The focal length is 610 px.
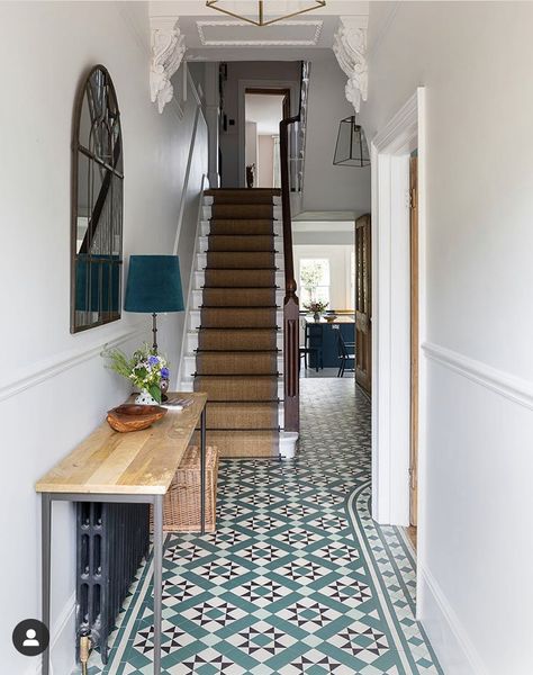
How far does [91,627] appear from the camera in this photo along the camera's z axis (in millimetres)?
2365

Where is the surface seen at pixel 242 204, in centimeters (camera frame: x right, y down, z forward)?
(-30, -163, 751)

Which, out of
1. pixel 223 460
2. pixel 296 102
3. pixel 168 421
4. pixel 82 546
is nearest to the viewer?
pixel 82 546

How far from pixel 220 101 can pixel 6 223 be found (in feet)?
27.5

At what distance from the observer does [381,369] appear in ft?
11.8

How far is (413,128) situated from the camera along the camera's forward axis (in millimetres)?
2887

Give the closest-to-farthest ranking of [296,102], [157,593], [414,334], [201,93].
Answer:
[157,593], [414,334], [201,93], [296,102]

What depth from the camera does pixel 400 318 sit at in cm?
356

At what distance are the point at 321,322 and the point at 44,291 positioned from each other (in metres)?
9.18

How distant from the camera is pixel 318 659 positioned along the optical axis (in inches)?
92.2

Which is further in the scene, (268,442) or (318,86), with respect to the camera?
(318,86)

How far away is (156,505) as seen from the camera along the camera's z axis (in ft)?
6.49

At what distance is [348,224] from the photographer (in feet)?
35.1

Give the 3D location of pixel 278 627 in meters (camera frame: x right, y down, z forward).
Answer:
(0.05, 1.21, 2.57)

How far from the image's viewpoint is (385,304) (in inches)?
140

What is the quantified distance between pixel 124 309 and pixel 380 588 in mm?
1897

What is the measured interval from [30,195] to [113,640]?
1743mm

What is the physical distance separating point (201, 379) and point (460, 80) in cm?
374

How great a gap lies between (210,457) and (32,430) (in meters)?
1.81

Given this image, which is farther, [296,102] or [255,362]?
[296,102]

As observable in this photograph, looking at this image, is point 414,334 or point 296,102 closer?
point 414,334

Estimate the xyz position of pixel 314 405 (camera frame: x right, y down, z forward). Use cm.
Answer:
(57, 81, 733)

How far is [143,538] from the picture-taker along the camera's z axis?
320cm
